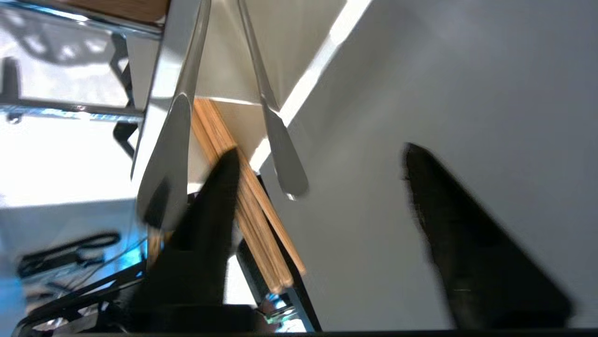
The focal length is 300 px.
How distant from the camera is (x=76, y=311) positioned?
1.229 feet

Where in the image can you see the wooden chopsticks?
(243, 206)

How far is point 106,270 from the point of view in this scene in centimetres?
140.6

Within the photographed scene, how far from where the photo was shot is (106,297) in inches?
14.98

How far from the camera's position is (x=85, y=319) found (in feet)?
1.23
